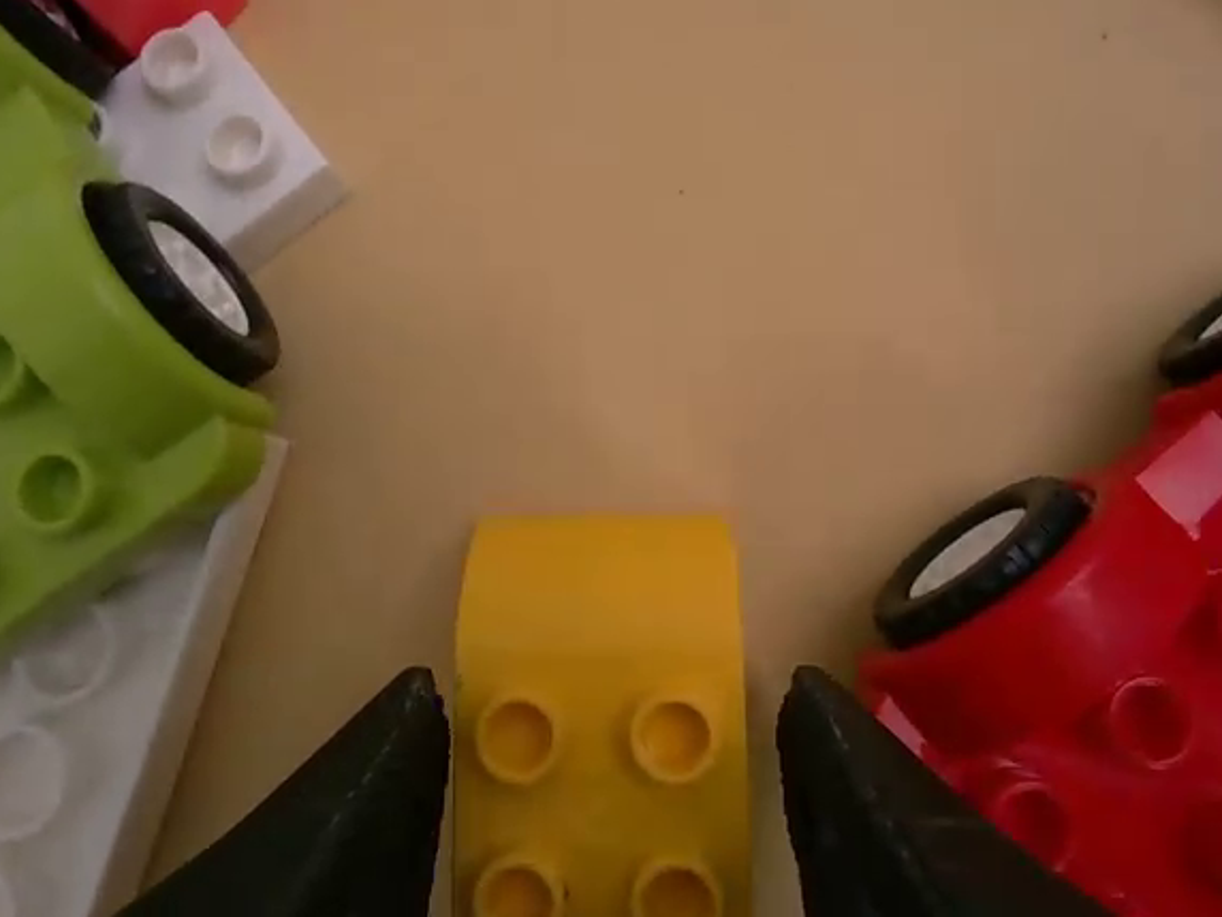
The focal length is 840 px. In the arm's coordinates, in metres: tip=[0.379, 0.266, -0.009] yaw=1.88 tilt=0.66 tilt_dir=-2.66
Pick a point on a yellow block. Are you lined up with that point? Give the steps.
Yellow block: at (599, 618)
Spot straight below the gripper: (608, 715)
Gap right in the image ≈ 0.000 m
Gap up in the image ≈ 0.012 m
Image right, in the arm's axes = (cos(yaw), sin(yaw)) = (cos(1.88), sin(1.88)) = (-0.304, 0.953)
Image up, in the arm's axes = (-sin(yaw), cos(yaw)) = (-0.953, -0.304)
Move = gap right × image right + gap up × image up = 0.000 × (-0.304, 0.953) + 0.012 × (-0.953, -0.304) = (-0.011, -0.004) m
Target = tip + move = (0.379, 0.266) + (-0.011, -0.004) = (0.368, 0.262) m
Length of the move = √((-0.011)² + (-0.004)²) = 0.012 m
Lined up (within 0.02 m)? 0.012 < 0.02, so yes
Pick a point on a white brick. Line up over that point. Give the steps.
White brick: at (223, 137)
Spot straight below the gripper: (608, 715)
Gap right in the image ≈ -0.053 m
Gap up in the image ≈ 0.075 m
Image right, in the arm's axes = (cos(yaw), sin(yaw)) = (cos(1.88), sin(1.88)) = (-0.304, 0.953)
Image up, in the arm's axes = (-sin(yaw), cos(yaw)) = (-0.953, -0.304)
Move = gap right × image right + gap up × image up = -0.053 × (-0.304, 0.953) + 0.075 × (-0.953, -0.304) = (-0.055, -0.073) m
Target = tip + move = (0.379, 0.266) + (-0.055, -0.073) = (0.324, 0.193) m
Length of the move = √((-0.055)² + (-0.073)²) = 0.091 m
Lined up to begin with (within 0.02 m)? 0.091 ≥ 0.02, so no
